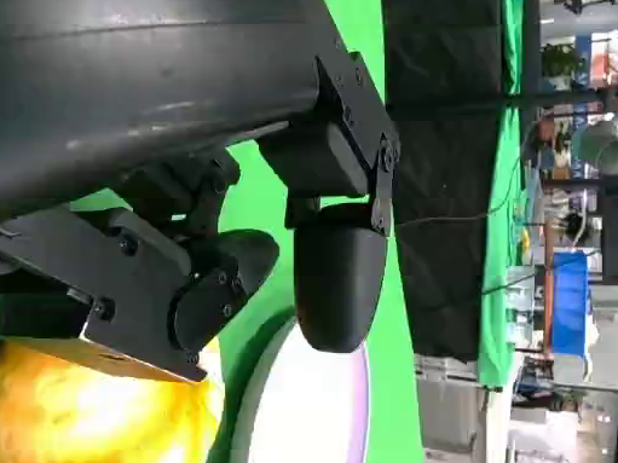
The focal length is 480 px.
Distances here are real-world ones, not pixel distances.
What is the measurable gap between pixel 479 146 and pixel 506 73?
144 millimetres

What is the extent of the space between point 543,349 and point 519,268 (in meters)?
0.257

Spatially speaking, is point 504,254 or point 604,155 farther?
point 604,155

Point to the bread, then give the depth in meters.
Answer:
(86,430), 0.144 meters

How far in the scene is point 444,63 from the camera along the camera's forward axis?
883 millimetres

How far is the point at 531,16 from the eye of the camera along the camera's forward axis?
1.128 meters

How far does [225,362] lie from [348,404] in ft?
0.588

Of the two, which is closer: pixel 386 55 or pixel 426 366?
pixel 386 55

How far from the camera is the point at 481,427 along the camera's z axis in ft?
4.017

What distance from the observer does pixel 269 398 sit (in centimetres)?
30.1

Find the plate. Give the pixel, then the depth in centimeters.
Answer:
[302, 443], 34.4 centimeters

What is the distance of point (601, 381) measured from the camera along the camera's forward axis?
4.164 ft

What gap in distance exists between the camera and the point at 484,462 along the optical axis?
1.243 metres

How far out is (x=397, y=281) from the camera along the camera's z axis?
0.590 metres

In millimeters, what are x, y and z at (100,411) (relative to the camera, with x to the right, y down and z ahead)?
(-64, 55, 147)

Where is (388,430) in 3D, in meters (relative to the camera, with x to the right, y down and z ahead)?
(0.093, 0.234, 0.548)

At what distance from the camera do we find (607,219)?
89.46 inches

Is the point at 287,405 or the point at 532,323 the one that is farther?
the point at 532,323
